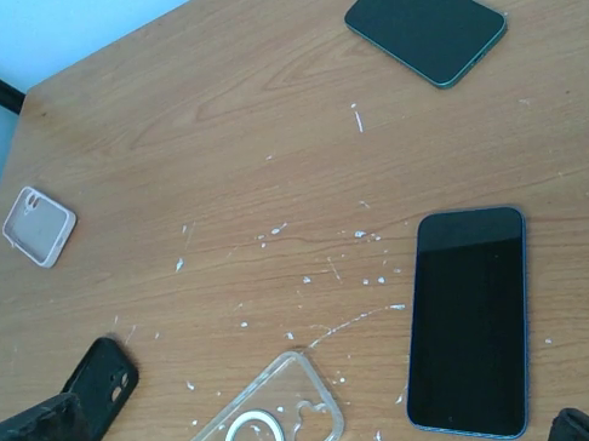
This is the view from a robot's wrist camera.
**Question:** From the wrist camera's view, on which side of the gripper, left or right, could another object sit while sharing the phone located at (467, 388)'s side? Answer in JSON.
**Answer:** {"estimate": "right"}

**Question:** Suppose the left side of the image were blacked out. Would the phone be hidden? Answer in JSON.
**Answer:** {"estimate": "no"}

